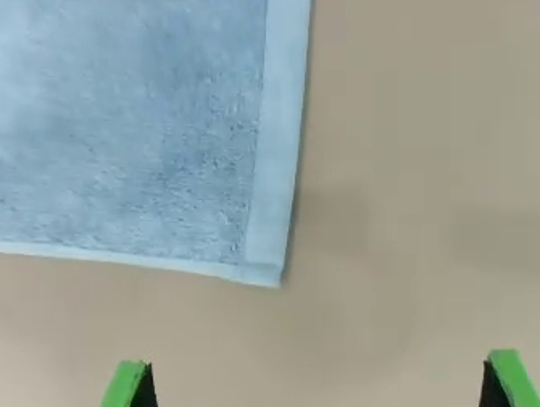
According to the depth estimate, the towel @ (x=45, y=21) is 25.3 centimetres from the camera.
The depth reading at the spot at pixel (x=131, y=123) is 25.9 centimetres.
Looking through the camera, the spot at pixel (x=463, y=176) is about 24.4 centimetres away.
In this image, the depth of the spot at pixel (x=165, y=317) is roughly 27.9 centimetres.
